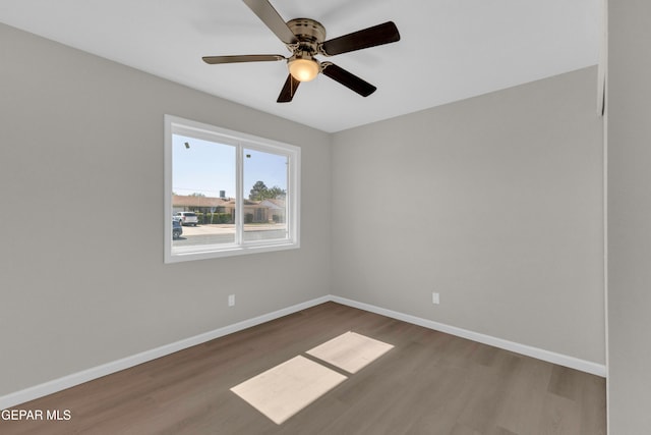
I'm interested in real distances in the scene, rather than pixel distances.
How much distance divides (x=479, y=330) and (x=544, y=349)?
0.54 meters

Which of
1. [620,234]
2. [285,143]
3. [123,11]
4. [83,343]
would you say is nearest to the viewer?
[620,234]

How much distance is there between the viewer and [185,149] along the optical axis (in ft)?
9.52

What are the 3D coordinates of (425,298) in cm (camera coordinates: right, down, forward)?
(120, 97, 336)

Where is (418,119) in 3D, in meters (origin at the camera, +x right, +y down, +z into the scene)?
(1.13, -1.19, 3.42)

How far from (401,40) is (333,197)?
2.55 meters

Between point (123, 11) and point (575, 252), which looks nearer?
point (123, 11)

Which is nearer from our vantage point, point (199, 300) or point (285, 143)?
point (199, 300)

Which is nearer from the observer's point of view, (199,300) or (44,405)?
(44,405)

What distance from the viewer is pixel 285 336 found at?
307 cm

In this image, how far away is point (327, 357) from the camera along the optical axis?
2.66 metres

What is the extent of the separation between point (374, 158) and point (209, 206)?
221cm

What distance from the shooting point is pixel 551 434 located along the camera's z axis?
5.64ft

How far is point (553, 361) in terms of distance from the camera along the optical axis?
8.27ft

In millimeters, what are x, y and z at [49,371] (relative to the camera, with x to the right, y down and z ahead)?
(-2029, 1129, 2068)

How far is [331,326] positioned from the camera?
3.37 meters

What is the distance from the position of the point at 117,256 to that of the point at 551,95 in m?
4.06

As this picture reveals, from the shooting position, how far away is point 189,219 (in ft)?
9.66

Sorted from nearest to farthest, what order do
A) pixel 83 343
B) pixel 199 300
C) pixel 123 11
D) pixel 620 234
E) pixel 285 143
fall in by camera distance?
pixel 620 234, pixel 123 11, pixel 83 343, pixel 199 300, pixel 285 143

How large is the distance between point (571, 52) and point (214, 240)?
3.64 metres

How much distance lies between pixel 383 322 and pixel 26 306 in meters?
3.29

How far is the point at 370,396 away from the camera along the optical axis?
209 centimetres

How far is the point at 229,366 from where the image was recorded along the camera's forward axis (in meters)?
2.48
